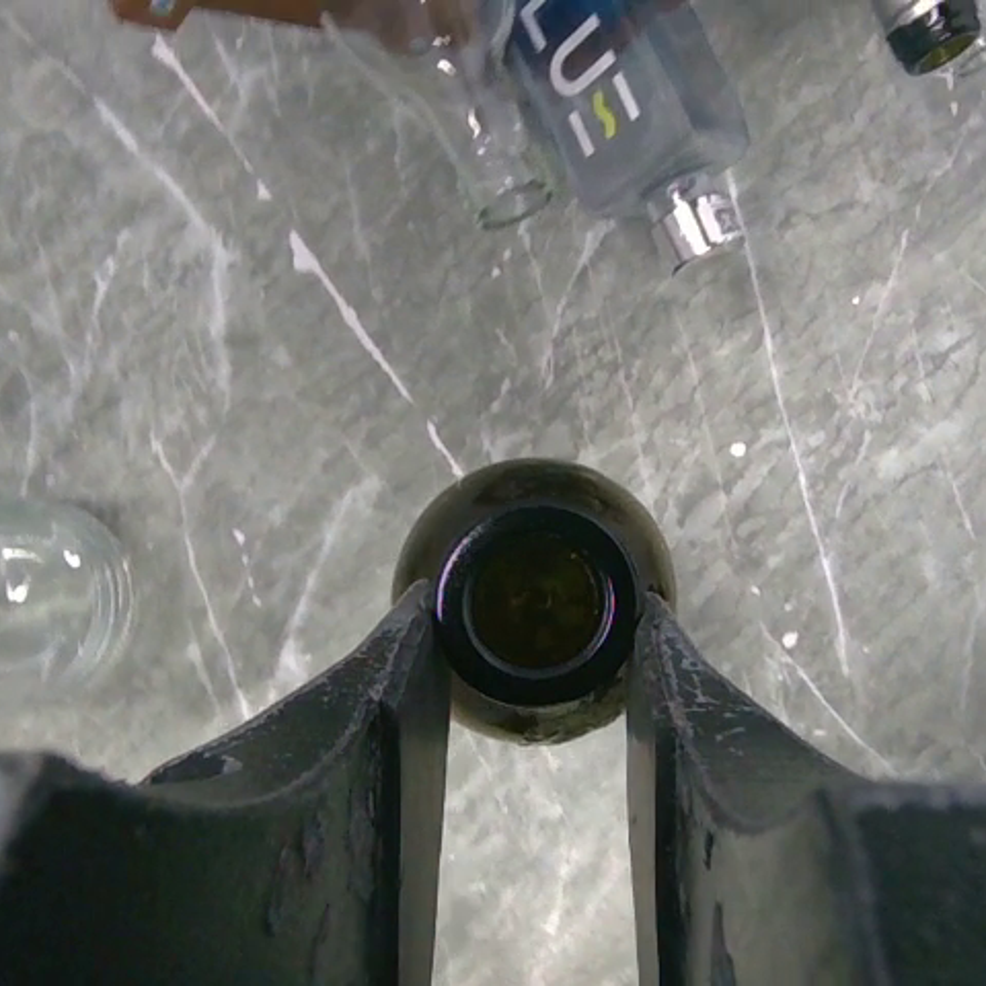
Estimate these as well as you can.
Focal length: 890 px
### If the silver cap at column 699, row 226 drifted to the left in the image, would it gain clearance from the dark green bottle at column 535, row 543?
no

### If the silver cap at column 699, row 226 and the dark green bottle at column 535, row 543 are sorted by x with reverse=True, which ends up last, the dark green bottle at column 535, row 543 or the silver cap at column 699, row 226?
the dark green bottle

